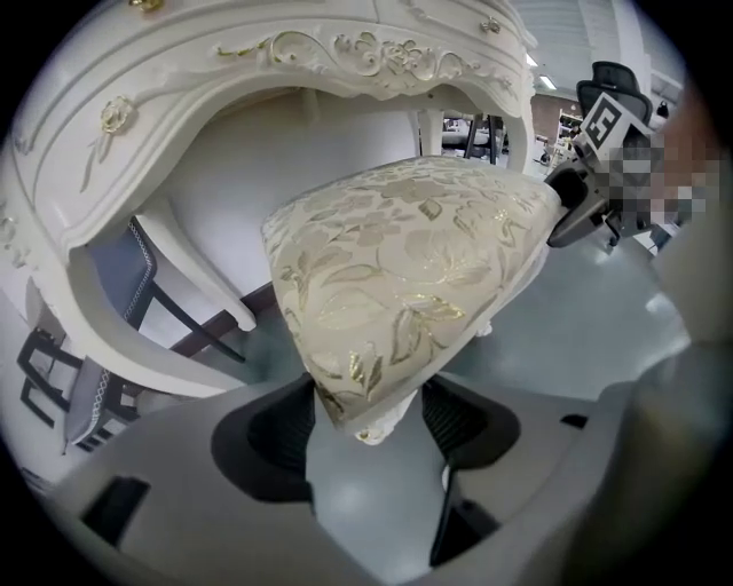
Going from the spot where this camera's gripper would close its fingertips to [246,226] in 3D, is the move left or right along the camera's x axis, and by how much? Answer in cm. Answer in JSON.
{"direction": "left", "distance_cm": 37.1}

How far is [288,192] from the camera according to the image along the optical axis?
46.3 cm

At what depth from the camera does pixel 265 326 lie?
57.8 centimetres

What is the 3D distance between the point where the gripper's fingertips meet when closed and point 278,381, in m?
0.476

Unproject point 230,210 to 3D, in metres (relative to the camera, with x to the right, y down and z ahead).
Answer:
(-0.391, -0.241, 0.391)

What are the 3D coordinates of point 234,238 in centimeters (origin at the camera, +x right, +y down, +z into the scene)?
(-40.2, -16.7, 43.5)

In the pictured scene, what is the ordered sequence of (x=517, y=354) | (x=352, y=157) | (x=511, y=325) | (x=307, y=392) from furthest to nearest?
(x=352, y=157) > (x=511, y=325) > (x=517, y=354) > (x=307, y=392)

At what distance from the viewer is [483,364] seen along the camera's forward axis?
1.238 ft

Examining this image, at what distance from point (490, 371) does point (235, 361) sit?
79.4 cm

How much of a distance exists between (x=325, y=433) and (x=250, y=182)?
2.296 ft

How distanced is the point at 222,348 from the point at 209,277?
0.228 m

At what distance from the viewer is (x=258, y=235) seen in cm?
47.9

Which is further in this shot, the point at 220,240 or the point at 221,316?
the point at 221,316

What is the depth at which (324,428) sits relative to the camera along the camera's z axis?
0.358 meters

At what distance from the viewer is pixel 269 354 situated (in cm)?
50.6

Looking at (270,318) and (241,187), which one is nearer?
(241,187)

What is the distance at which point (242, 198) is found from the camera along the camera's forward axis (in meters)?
0.395

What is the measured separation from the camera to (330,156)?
0.460m

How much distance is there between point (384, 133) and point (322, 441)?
3.199 feet

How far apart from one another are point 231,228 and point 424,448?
767mm

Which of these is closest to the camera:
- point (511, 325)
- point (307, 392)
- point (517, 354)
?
point (307, 392)

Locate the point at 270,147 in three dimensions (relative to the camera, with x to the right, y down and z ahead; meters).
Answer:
(-0.265, -0.407, 0.354)

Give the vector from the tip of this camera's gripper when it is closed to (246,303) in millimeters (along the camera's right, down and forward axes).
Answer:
(-456, -15, 459)

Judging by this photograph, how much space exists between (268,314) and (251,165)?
51.0cm

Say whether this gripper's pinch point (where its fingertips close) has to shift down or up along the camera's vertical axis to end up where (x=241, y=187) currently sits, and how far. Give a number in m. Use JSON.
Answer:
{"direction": "up", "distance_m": 0.354}

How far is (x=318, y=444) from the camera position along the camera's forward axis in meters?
0.332

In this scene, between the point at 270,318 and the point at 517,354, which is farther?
the point at 270,318
